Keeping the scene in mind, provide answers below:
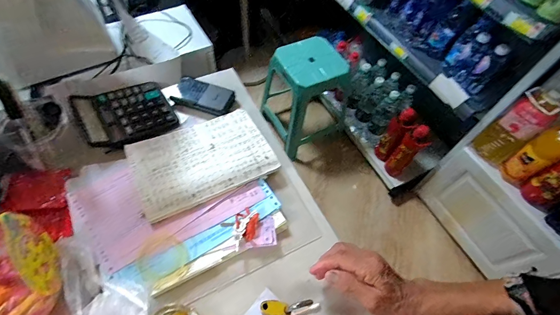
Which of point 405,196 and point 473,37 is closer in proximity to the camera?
point 473,37

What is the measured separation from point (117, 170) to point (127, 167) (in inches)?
0.53

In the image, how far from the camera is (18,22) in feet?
1.580

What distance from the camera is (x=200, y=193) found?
0.428m

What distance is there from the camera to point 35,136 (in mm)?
432

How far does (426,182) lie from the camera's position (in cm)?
127.2

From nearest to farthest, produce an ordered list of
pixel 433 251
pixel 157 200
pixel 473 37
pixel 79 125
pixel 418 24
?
pixel 157 200
pixel 79 125
pixel 473 37
pixel 418 24
pixel 433 251

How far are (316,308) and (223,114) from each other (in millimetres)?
339

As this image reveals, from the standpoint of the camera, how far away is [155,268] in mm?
381

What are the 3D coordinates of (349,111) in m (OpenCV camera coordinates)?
(0.331, -0.218, 1.440)

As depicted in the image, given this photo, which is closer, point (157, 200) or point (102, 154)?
point (157, 200)

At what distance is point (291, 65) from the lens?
1213 millimetres

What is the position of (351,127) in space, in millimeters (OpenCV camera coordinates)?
(347, -147, 1466)

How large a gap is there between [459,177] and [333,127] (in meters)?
0.622

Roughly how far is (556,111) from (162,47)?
0.994m

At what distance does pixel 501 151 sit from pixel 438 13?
49.1 centimetres

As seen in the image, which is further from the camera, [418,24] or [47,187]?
[418,24]

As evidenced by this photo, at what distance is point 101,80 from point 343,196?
1070mm

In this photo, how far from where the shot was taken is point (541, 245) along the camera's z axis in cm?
94.0

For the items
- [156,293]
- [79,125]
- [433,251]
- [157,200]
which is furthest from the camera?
[433,251]

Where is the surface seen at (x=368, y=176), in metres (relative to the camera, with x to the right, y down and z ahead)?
(0.409, 0.088, 1.394)

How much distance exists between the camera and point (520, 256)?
104.2cm

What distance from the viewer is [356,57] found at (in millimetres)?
1284
